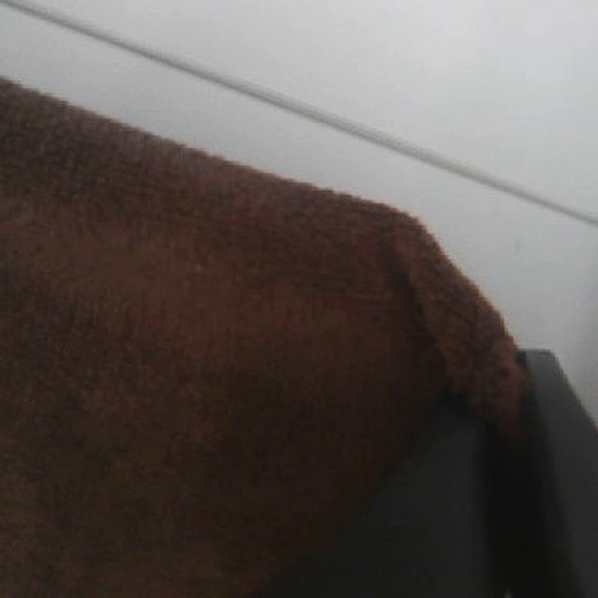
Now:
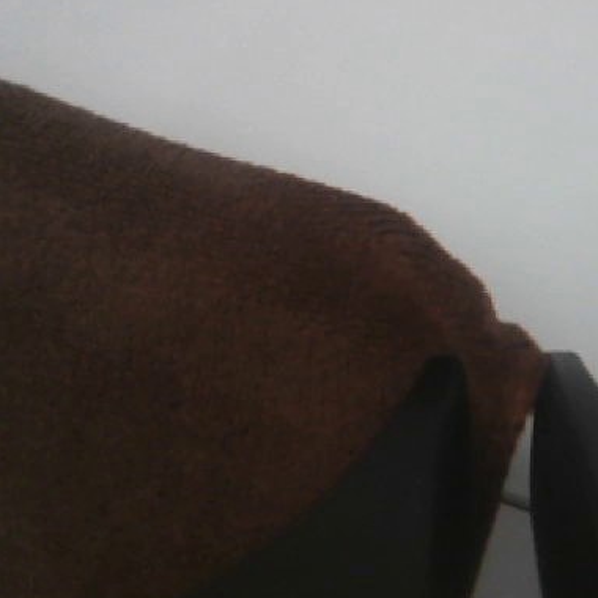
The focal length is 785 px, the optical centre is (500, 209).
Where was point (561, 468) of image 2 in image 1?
on the gripper
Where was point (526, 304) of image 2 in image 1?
[554, 72]
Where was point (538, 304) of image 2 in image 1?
[563, 72]
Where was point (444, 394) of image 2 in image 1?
on the gripper
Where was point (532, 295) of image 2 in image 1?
[558, 64]
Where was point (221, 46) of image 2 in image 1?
out of view
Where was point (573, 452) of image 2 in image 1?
on the gripper
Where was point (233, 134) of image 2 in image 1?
out of view
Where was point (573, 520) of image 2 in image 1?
on the gripper
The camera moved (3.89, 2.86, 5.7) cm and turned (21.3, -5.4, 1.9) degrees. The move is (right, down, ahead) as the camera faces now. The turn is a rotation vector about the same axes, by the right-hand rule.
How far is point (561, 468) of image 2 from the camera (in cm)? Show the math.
Match in image 1: it moves with the camera, so can't triangulate
Estimated depth: about 9.4 cm
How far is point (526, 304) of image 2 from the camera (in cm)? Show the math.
Match in image 1: (554, 72)
Lens distortion: small
With the camera's turn undone = (554, 72) rotated by (-21.3, 5.4, -1.9) degrees = (631, 365)
Parallax in x = 631 - 526 = 105 px
Pixels from centre = 631 - 500 = 131 px
Depth = (focal length * move right - pixels from centre * move ahead) / parallax = (785 * 3.89 - 131 * 5.7) / 105 = (3053.65 - 746.7) / 105 = 2306.95 / 105 = 22.0 cm
